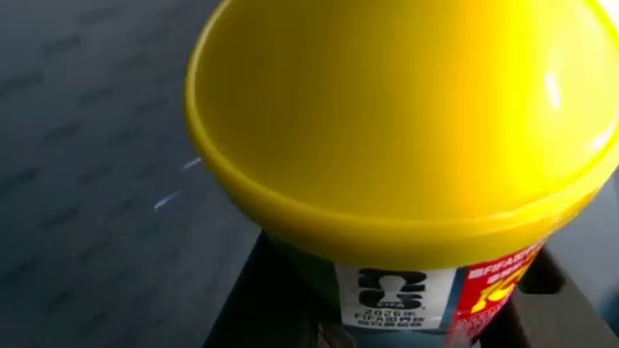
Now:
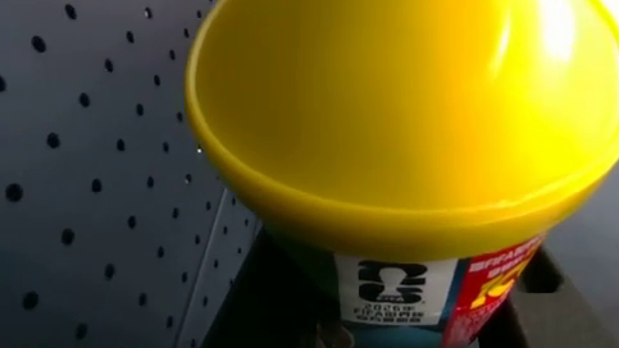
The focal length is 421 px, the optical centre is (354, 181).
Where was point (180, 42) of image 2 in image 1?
hidden
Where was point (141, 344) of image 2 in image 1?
[145, 265]
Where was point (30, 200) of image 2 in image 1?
[78, 133]
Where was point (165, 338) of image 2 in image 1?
[165, 265]
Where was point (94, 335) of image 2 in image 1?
[109, 250]
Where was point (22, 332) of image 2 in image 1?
[56, 235]
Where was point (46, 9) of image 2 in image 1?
out of view
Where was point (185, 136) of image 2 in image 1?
hidden
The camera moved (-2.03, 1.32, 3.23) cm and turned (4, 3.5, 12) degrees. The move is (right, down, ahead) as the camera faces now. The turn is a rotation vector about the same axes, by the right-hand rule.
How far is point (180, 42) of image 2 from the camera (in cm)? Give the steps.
In image 1: hidden, so can't triangulate
Depth by eye ≈ 28.6 cm
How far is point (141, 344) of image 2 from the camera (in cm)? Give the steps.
In image 1: (145, 265)
Lens distortion: small
Without the rotation = (145, 265) rotated by (-4, -3.5, -12) degrees = (134, 346)
Shift in x = 134 - 141 = -7 px, too small to triangulate
Depth by eye ≈ 21.2 cm
